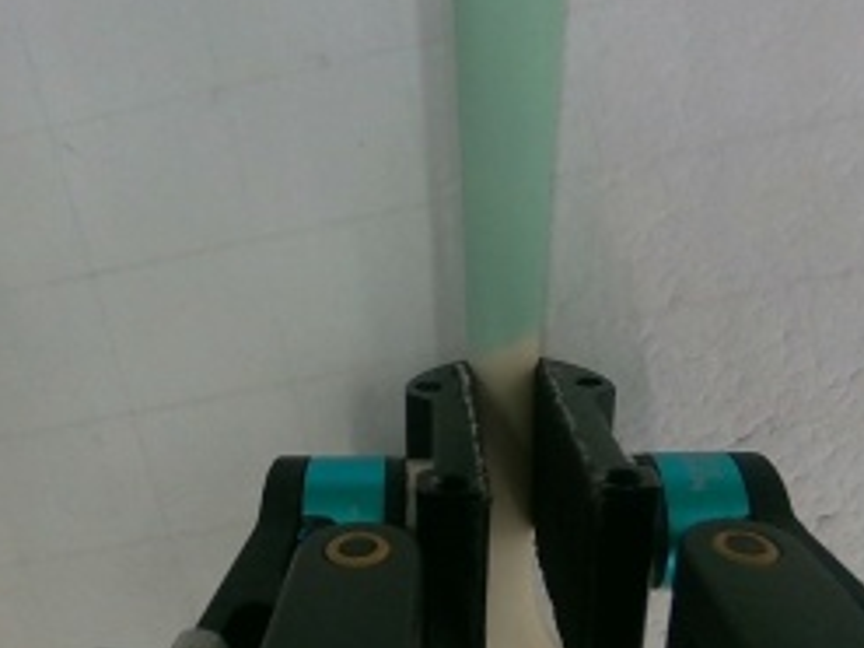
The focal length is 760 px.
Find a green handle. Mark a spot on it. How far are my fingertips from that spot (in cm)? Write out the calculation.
Where the fingertips would meet: at (483, 442), depth ≈ 11.2 cm
Green handle: at (512, 152), depth ≈ 9.7 cm
Ahead = object depth − fingertip depth = 9.7 − 11.2 = -1.5 cm
Right of the fingertips ≈ 0.3 cm
Down from the fingertips ≈ -3.8 cm
Distance = √(ahead² + right² + down²) = √((-1.5)² + 0.3² + (-3.8)²) = 4.1 cm
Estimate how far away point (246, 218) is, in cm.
10.2
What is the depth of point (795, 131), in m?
0.096
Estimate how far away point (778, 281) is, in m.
0.101
